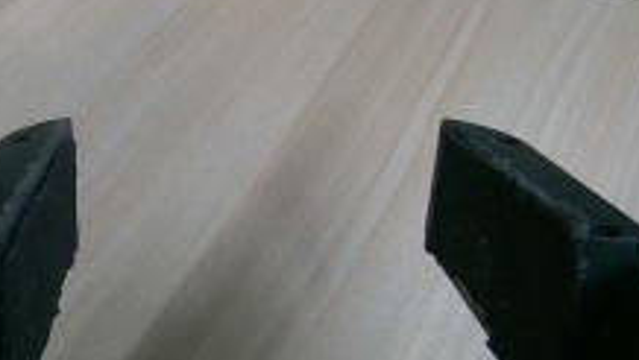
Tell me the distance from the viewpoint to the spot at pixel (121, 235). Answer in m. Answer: 0.128
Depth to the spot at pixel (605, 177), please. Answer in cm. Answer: 17.1
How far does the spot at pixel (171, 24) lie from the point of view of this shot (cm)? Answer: 14.8
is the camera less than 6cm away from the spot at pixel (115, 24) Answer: nope
